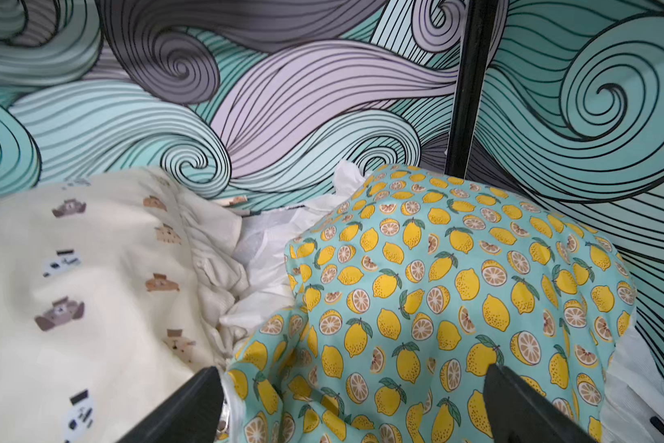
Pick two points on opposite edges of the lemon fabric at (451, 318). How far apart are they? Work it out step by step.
Physical span: about 32.4 cm
Opposite edges: (276, 318), (634, 318)
Span in pixels = 634 - 276 = 358 px
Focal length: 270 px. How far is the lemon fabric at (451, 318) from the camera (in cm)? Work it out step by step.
Depth = focal length * physical span / span in pixels = 270 * 32.4 / 358 = 24.4 cm
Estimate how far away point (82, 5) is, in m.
0.347
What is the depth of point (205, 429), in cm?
8.9
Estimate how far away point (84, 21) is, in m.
0.355
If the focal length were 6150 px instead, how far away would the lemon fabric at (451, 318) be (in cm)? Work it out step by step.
Depth = focal length * physical span / span in pixels = 6150 * 32.4 / 358 = 556.6 cm
